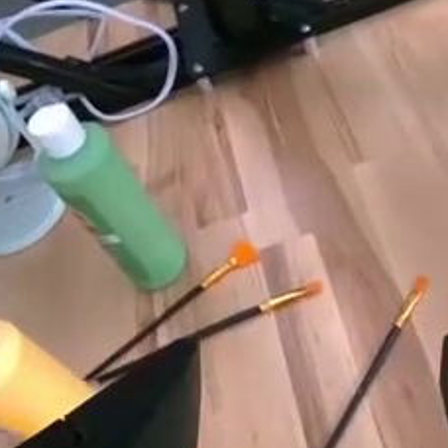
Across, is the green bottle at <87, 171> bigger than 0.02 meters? Yes.
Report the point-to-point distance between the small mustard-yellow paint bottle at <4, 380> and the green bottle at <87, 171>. 0.135 meters.
